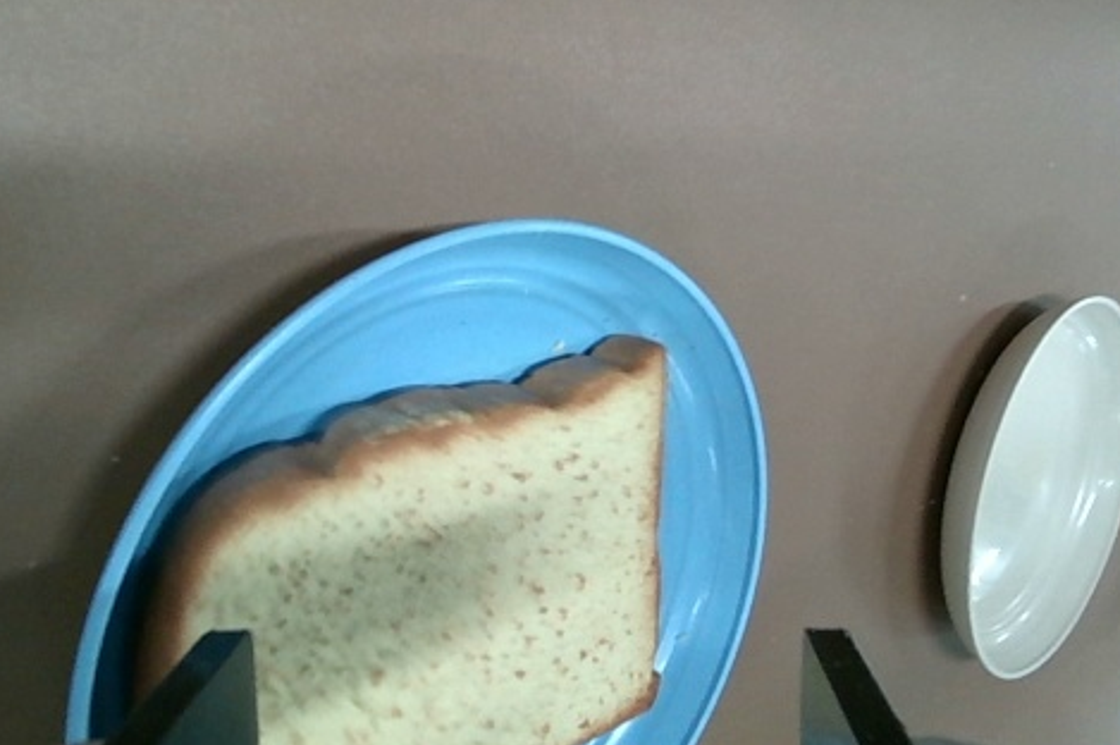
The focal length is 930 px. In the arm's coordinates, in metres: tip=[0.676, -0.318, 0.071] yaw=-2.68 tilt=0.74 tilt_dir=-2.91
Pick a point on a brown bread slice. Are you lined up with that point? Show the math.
Brown bread slice: pixel (440, 602)
Going straight down, the gripper lands at: (376, 537)
Gap right in the picture ≈ 0.014 m
Gap up in the picture ≈ -0.023 m
Picture right, in the arm's axes = (cos(yaw), sin(yaw)) = (cos(-2.68), sin(-2.68)) = (-0.895, -0.445)
Picture up, in the arm's axes = (-sin(yaw), cos(yaw)) = (0.445, -0.895)
Move = gap right × picture right + gap up × picture up = 0.014 × (-0.895, -0.445) + (-0.023) × (0.445, -0.895) = (-0.023, 0.014) m
New position = tip + move = (0.676, -0.318) + (-0.023, 0.014) = (0.653, -0.304) m
Length of the move = √((-0.023)² + 0.014²) = 0.027 m
Lined up (within 0.02 m)? 0.027 ≥ 0.02, so no
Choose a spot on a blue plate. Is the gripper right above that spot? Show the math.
Blue plate: pixel (512, 302)
Going straight down, the gripper lands at: (376, 537)
Gap right in the picture ≈ 0.051 m
Gap up in the picture ≈ 0.042 m
Picture right, in the arm's axes = (cos(yaw), sin(yaw)) = (cos(-2.68), sin(-2.68)) = (-0.895, -0.445)
Picture up, in the arm's axes = (-sin(yaw), cos(yaw)) = (0.445, -0.895)
Move = gap right × picture right + gap up × picture up = 0.051 × (-0.895, -0.445) + 0.042 × (0.445, -0.895) = (-0.027, -0.060) m
New position = tip + move = (0.676, -0.318) + (-0.027, -0.060) = (0.649, -0.378) m
Length of the move = √((-0.027)² + (-0.060)²) = 0.066 m
Lined up (within 0.02 m)? 0.066 ≥ 0.02, so no
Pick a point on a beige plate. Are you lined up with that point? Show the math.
Beige plate: pixel (1044, 488)
Going straight down, the gripper lands at: (376, 537)
Gap right in the picture ≈ 0.408 m
Gap up in the picture ≈ -0.127 m (measured parallel to the ground, though from here the point appears above the landing spot)
Picture right, in the arm's axes = (cos(yaw), sin(yaw)) = (cos(-2.68), sin(-2.68)) = (-0.895, -0.445)
Picture up, in the arm's axes = (-sin(yaw), cos(yaw)) = (0.445, -0.895)
Move = gap right × picture right + gap up × picture up = 0.408 × (-0.895, -0.445) + (-0.127) × (0.445, -0.895) = (-0.422, -0.068) m
New position = tip + move = (0.676, -0.318) + (-0.422, -0.068) = (0.254, -0.386) m
Length of the move = √((-0.422)² + (-0.068)²) = 0.427 m
Lined up (within 0.02 m)? 0.427 ≥ 0.02, so no
